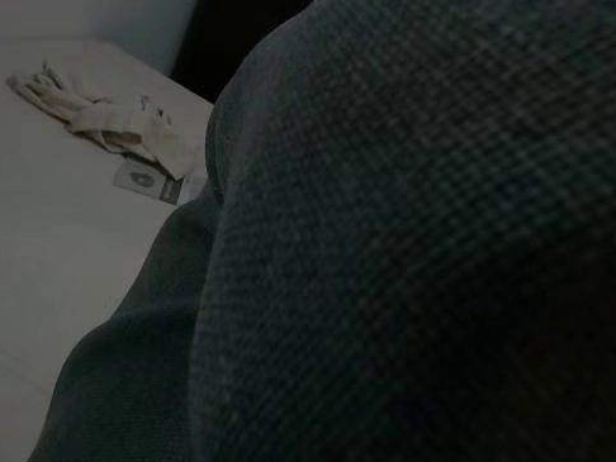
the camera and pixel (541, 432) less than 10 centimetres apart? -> yep
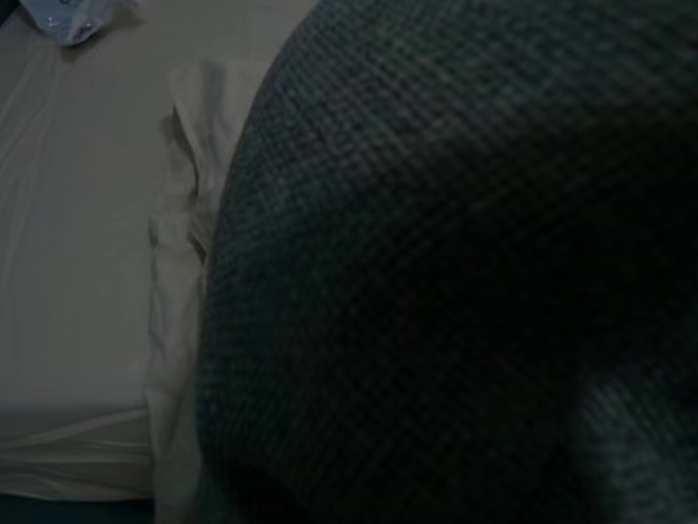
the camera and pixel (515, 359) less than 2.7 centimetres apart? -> nope
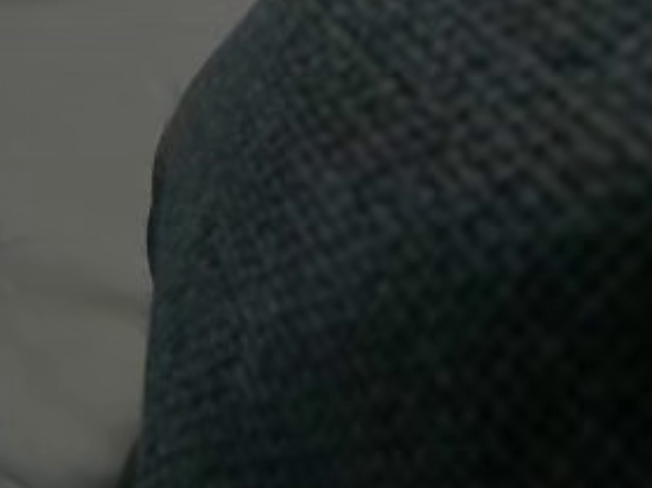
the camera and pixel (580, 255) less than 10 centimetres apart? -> yep
